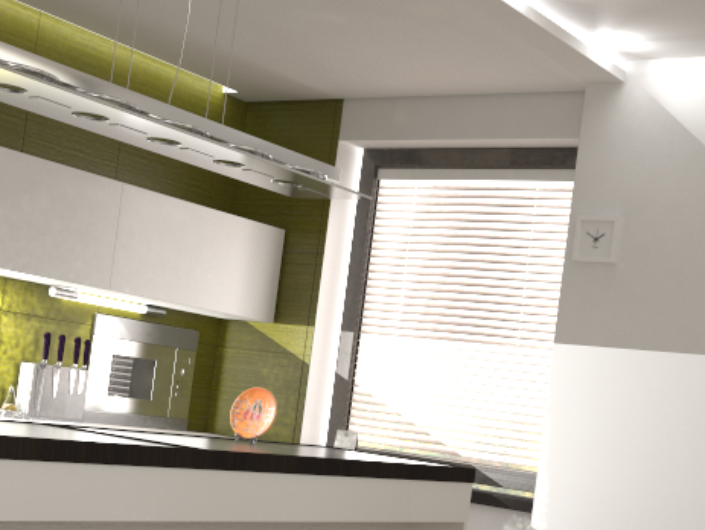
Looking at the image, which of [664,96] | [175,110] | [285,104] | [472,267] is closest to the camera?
[175,110]

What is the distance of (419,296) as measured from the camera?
603 cm

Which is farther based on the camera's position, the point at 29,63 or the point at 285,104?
the point at 285,104

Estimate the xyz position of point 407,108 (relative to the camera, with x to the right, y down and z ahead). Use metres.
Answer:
(0.24, -0.68, 5.99)

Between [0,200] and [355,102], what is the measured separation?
1.86 meters

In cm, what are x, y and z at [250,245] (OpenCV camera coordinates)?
(-45, -8, 605)

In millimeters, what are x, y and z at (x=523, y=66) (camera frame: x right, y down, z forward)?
(650, -753, 5242)

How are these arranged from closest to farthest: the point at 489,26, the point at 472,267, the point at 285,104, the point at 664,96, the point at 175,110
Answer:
the point at 175,110 → the point at 489,26 → the point at 664,96 → the point at 472,267 → the point at 285,104

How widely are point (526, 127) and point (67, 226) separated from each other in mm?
1904

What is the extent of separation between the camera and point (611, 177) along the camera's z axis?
5.25 metres

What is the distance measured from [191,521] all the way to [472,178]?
2551 mm

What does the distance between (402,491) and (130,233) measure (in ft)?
5.57

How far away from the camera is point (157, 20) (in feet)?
17.3

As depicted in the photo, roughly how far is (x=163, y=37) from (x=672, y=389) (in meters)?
2.43

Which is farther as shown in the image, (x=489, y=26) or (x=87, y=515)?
(x=489, y=26)

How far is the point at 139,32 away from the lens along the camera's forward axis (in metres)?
5.48

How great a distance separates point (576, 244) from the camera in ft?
17.3

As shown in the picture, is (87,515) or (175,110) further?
(175,110)

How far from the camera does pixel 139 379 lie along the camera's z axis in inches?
235

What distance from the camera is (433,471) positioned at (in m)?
4.56

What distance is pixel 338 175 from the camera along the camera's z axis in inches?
178

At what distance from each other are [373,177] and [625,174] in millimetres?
1377

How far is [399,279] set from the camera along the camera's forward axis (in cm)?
610
